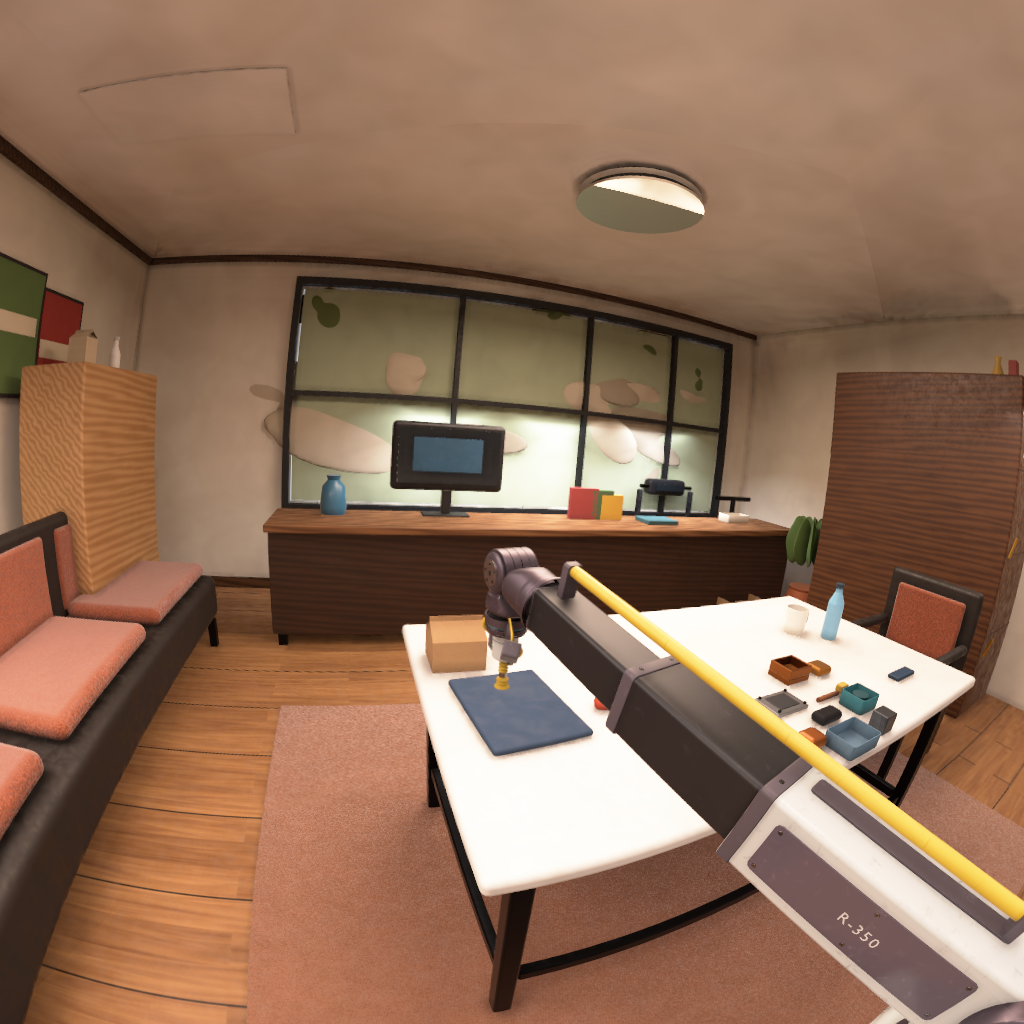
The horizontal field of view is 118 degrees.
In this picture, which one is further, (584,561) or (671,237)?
(584,561)

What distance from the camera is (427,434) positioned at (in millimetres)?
3136

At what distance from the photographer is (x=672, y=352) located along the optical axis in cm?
441.8

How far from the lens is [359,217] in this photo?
264.0 cm

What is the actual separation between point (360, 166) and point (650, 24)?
1.599m

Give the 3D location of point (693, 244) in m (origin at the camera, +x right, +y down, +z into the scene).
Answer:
(1.152, -1.698, 2.686)

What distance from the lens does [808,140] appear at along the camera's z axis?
1317mm

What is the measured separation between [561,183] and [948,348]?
3.149m

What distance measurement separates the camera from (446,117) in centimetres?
157.5

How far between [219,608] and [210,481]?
102.1 centimetres

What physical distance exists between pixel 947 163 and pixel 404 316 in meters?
3.680

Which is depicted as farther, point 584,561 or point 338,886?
point 584,561

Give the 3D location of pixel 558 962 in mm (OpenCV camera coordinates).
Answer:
(109, 1055, 818)

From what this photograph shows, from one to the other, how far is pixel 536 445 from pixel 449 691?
3.219 m

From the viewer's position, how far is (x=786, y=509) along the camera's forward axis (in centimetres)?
439.9

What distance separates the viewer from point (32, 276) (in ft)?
4.848

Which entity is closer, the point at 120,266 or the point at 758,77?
the point at 758,77

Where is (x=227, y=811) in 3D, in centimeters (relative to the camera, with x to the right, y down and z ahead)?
(-104.2, 109.6, 137.3)

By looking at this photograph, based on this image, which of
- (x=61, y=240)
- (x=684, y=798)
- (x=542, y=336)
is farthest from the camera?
(x=542, y=336)

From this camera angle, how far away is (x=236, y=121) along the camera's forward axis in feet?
4.605

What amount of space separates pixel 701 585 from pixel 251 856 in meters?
3.446

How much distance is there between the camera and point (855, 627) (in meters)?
1.691

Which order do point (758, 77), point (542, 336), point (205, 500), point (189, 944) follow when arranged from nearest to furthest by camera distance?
point (189, 944)
point (758, 77)
point (205, 500)
point (542, 336)
